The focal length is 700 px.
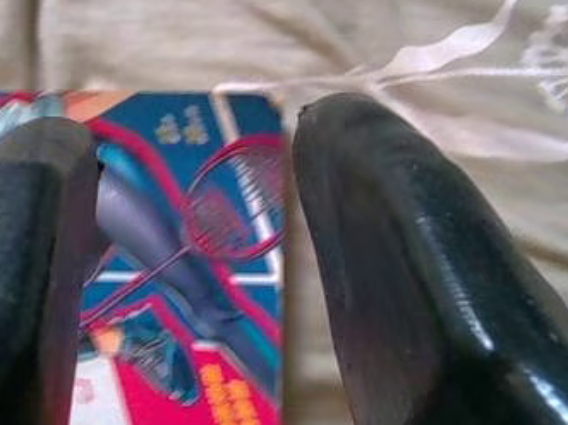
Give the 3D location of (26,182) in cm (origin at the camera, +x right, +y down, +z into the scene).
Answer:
(-2.6, -0.3, 6.7)

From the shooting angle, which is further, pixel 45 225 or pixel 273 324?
pixel 273 324

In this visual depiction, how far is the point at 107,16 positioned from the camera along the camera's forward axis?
300 millimetres

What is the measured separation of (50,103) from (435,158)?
0.760ft

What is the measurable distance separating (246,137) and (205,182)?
0.03m

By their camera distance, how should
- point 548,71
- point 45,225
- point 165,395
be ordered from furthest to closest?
point 548,71
point 165,395
point 45,225

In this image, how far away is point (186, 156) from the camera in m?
0.28

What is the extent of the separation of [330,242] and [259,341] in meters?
0.18

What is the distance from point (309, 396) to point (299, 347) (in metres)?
0.02

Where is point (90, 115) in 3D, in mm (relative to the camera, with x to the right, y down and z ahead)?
(-80, -40, 272)

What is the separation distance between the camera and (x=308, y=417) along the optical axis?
0.28 metres

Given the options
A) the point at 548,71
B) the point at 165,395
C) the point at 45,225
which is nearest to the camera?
the point at 45,225

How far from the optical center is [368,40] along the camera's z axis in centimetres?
30.5

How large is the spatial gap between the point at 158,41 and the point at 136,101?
0.04 m

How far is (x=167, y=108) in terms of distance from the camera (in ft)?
0.90

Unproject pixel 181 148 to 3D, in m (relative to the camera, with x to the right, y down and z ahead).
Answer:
(-0.043, -0.026, 0.275)

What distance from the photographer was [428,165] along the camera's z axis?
0.07m

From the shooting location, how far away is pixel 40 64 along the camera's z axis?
0.962 ft

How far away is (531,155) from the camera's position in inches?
11.70

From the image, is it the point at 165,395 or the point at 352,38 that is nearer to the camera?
the point at 165,395

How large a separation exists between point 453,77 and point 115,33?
14.8cm

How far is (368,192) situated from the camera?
75mm
